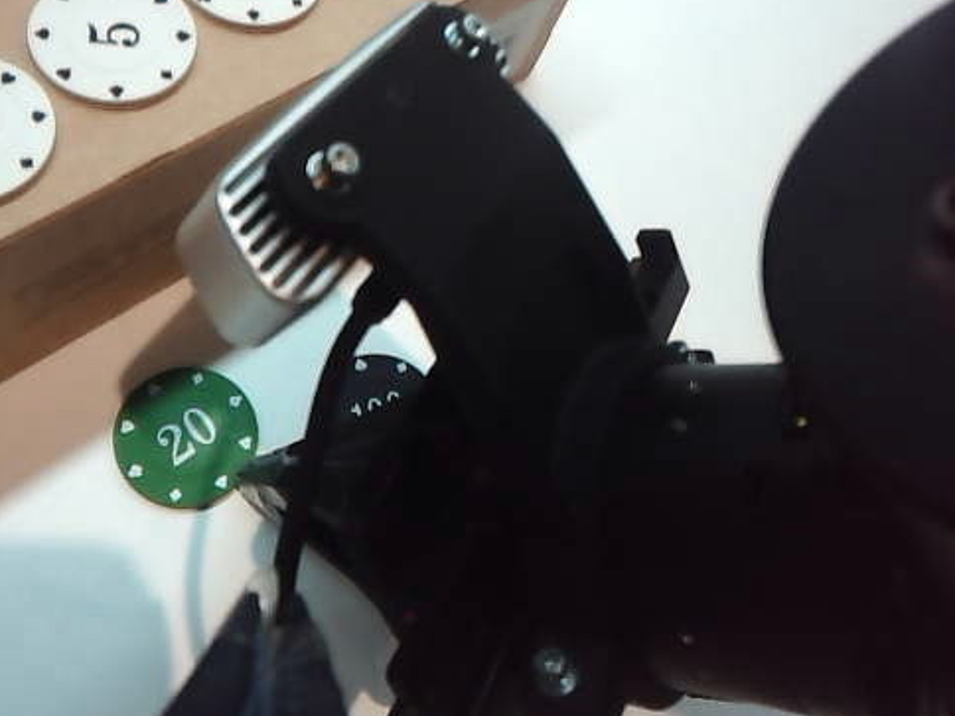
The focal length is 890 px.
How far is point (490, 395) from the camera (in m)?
0.133
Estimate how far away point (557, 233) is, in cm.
14.8
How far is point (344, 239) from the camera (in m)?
0.126
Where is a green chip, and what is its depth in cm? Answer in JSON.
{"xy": [184, 432], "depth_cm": 24.3}
